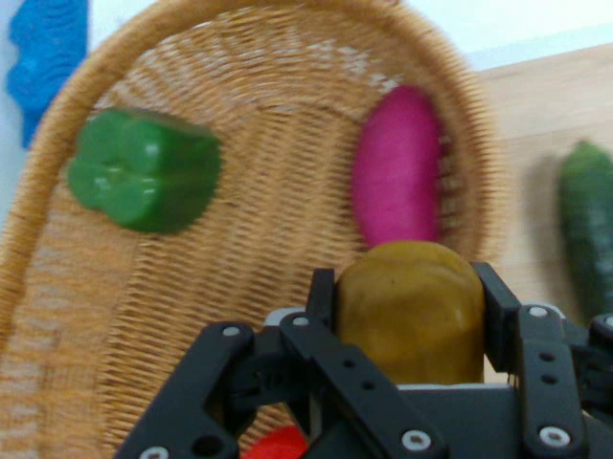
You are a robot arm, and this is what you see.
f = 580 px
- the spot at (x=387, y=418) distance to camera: 10 cm
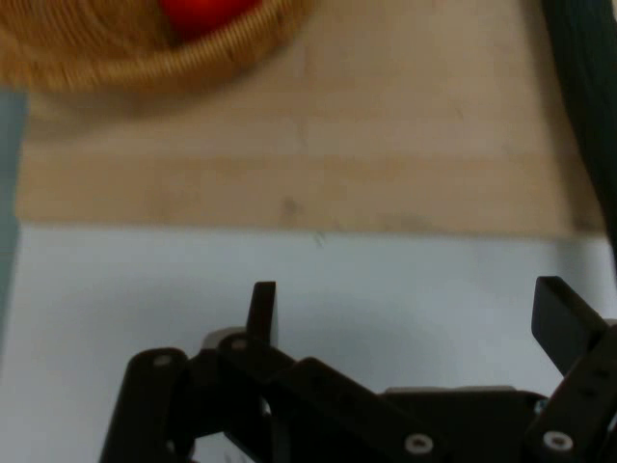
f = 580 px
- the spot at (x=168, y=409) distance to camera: 11 cm
